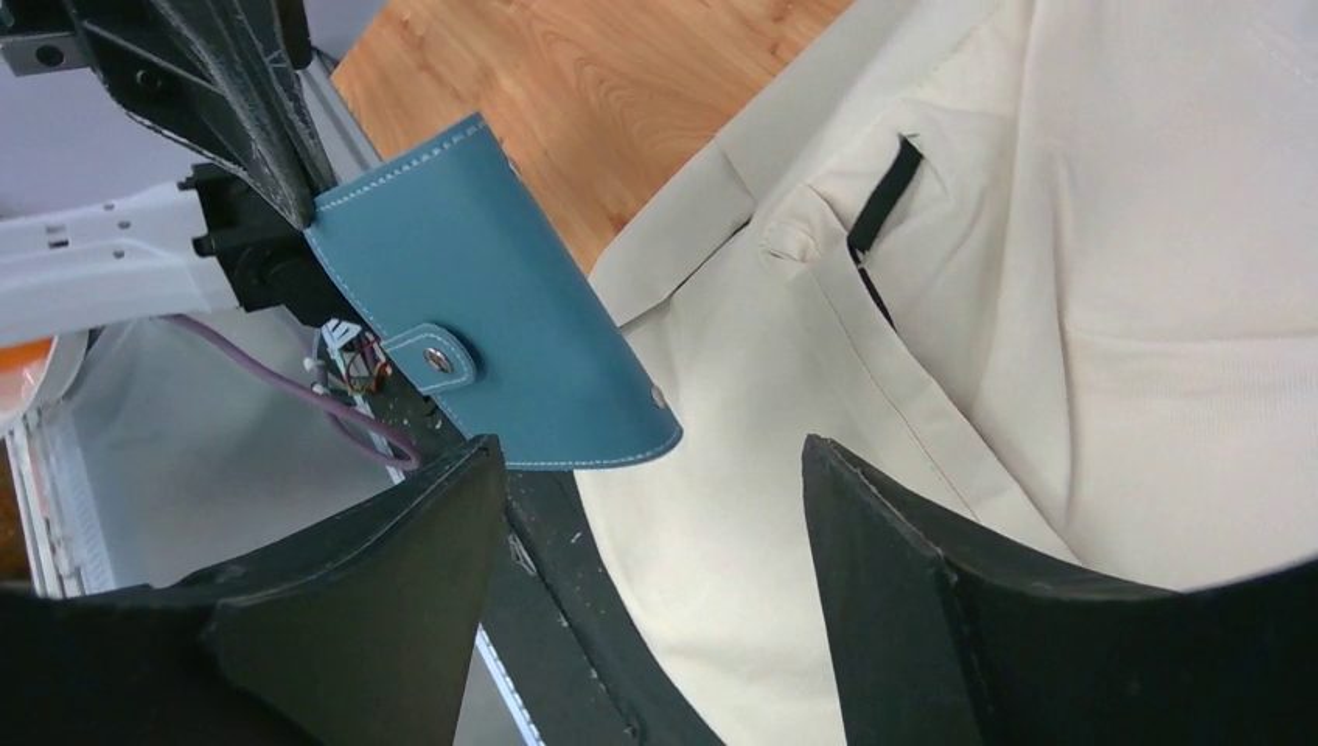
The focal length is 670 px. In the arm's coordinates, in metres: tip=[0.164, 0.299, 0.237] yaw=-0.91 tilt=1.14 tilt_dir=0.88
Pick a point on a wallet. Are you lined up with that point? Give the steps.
Wallet: pixel (484, 297)
Where the gripper would land, going straight down: (834, 483)
Error right in the picture ≈ -0.040 m
Error up in the picture ≈ 0.041 m
Picture right, in the arm's axes = (cos(yaw), sin(yaw)) = (cos(-0.91), sin(-0.91)) = (0.614, -0.790)
Picture up, in the arm's axes = (-sin(yaw), cos(yaw)) = (0.790, 0.614)
Move = error right * picture right + error up * picture up = -0.040 * (0.614, -0.790) + 0.041 * (0.790, 0.614) = (0.008, 0.057) m
New position = tip + move = (0.164, 0.299) + (0.008, 0.057) = (0.172, 0.356) m
Distance to move = sqrt(0.008^2 + 0.057^2) = 0.058 m
Lined up (within 0.02 m)? 0.058 >= 0.02, so no
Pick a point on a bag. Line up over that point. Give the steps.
Bag: pixel (1088, 280)
Where the gripper would land, going straight down: (834, 483)
Error right in the picture ≈ 0.112 m
Error up in the picture ≈ 0.065 m
Picture right, in the arm's axes = (cos(yaw), sin(yaw)) = (cos(-0.91), sin(-0.91)) = (0.614, -0.790)
Picture up, in the arm's axes = (-sin(yaw), cos(yaw)) = (0.790, 0.614)
Move = error right * picture right + error up * picture up = 0.112 * (0.614, -0.790) + 0.065 * (0.790, 0.614) = (0.120, -0.049) m
New position = tip + move = (0.164, 0.299) + (0.120, -0.049) = (0.284, 0.250) m
Distance to move = sqrt(0.120^2 + (-0.049)^2) = 0.130 m
Lined up before the move (within 0.02 m)? 0.130 >= 0.02, so no
